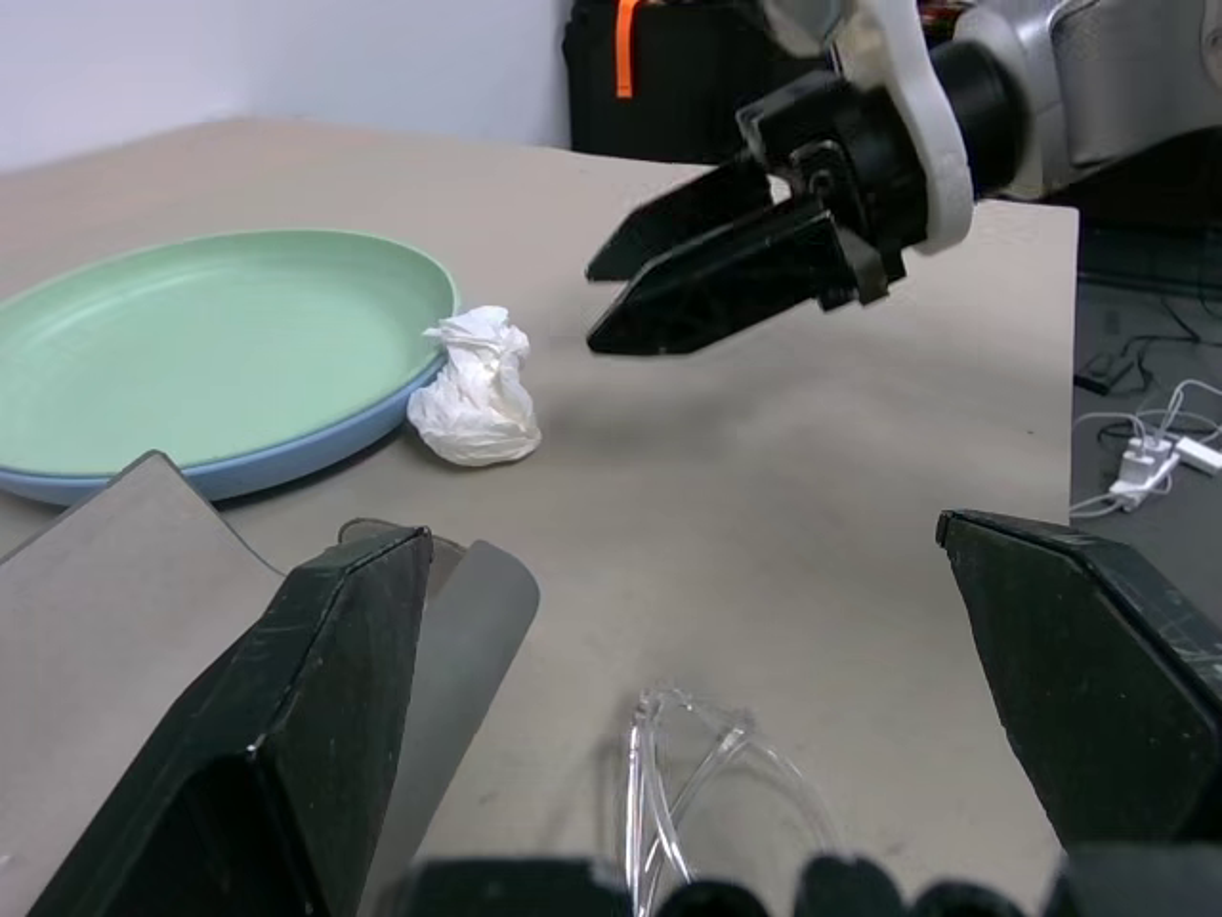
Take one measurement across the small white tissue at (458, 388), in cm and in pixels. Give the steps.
Real span ~ 4.0 cm
Endpoints: (412, 394), (520, 381)
Apparent span = sqrt((520 - 412)**2 + (394 - 381)**2) = 109 px
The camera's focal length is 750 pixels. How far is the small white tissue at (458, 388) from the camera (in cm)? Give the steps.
Distance = focal length * real span / apparent span = 750 * 4.0 / 109 = 27.5 cm
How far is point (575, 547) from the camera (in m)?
0.241
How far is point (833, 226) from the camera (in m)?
0.202
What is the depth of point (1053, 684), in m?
0.079
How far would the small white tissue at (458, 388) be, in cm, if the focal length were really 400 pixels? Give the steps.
Distance = focal length * real span / apparent span = 400 * 4.0 / 109 = 14.7 cm
